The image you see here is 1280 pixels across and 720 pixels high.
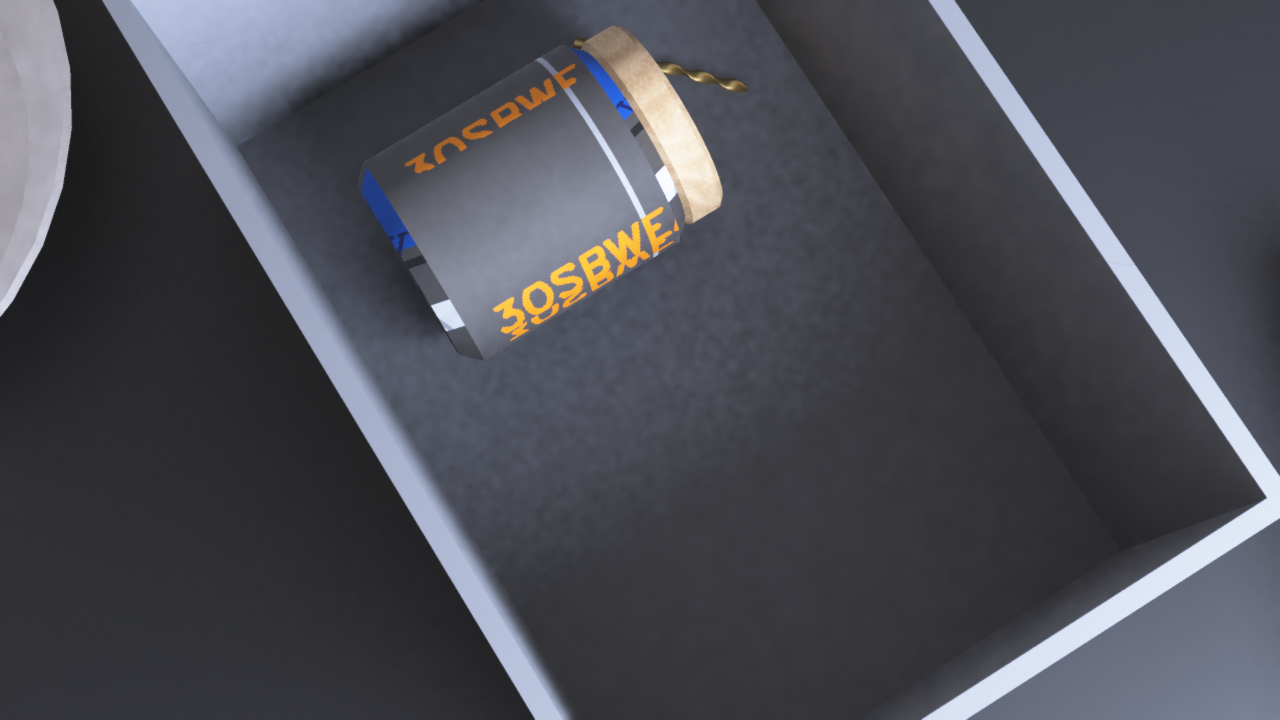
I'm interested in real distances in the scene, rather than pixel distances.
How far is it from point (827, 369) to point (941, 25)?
0.178 metres

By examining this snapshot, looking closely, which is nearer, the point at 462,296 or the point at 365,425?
the point at 365,425

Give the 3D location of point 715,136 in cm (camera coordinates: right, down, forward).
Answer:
(2.7, -8.0, 72.0)

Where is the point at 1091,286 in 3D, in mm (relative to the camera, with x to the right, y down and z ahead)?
(127, -21, 563)

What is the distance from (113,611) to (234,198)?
0.694 ft

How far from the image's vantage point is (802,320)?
70.8cm

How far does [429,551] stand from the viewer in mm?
697

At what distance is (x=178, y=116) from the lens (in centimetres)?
54.9

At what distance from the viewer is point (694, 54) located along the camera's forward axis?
0.726 metres

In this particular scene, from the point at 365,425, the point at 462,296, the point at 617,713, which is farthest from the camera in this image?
the point at 617,713

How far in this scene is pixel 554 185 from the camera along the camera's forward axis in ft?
2.095

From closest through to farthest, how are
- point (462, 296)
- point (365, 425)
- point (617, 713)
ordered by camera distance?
point (365, 425), point (462, 296), point (617, 713)

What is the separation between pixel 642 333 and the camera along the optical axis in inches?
27.85

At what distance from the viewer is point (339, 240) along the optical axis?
0.714 meters

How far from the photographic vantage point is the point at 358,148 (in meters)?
0.720

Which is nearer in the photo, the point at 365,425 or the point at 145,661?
the point at 365,425

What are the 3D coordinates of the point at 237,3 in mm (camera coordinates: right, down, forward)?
(-124, -110, 616)

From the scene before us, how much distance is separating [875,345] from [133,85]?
0.284 metres

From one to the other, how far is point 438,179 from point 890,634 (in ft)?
0.719

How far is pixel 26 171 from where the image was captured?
71.8cm

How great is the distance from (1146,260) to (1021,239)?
0.134 metres

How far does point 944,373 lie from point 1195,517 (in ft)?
0.429

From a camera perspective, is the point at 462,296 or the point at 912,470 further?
the point at 912,470
